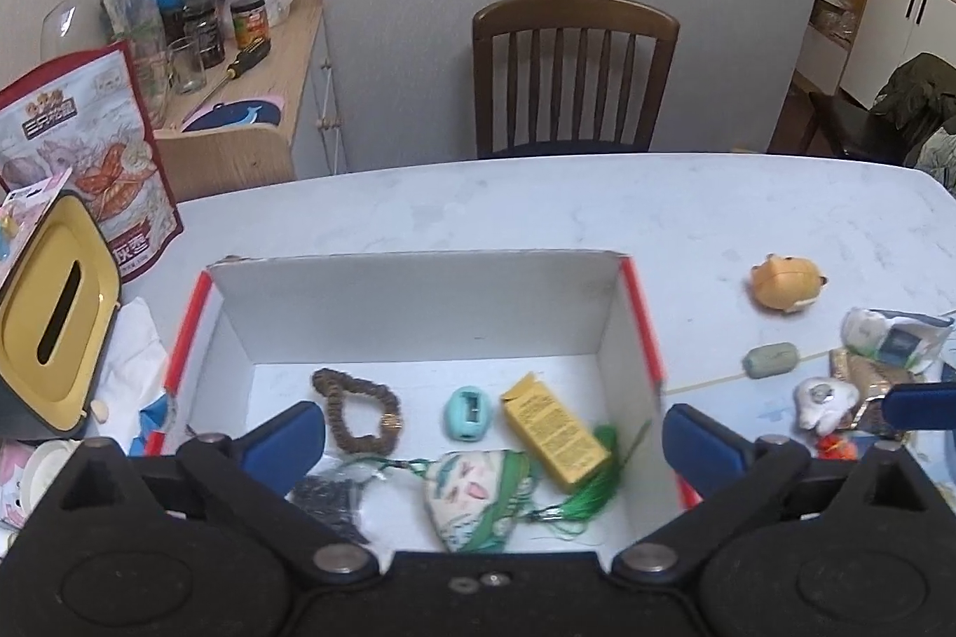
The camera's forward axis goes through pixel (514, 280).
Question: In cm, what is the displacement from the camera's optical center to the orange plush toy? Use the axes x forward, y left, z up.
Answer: (37.4, -23.1, 0.0)

